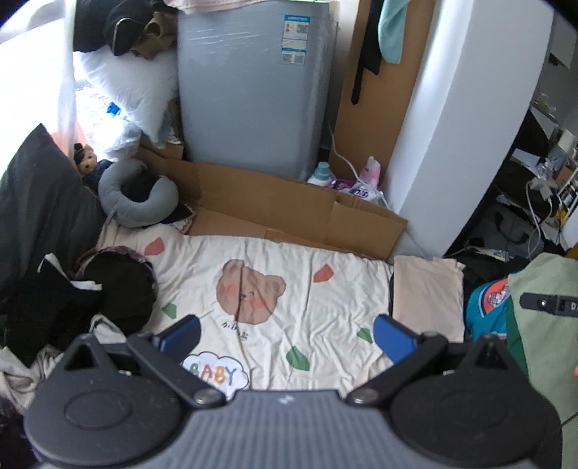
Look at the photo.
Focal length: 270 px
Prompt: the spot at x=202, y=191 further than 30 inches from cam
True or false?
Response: True.

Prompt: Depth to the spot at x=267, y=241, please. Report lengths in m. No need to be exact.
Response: Close to 0.93 meters.

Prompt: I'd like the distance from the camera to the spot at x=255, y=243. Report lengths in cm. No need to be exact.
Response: Its depth is about 92 centimeters.

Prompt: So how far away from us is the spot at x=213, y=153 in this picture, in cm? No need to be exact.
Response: Roughly 88 centimeters.

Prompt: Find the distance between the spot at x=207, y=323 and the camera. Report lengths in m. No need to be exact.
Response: Around 0.72 meters.

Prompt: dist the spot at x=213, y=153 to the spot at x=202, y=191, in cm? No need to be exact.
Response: Around 17 centimeters, point to point.

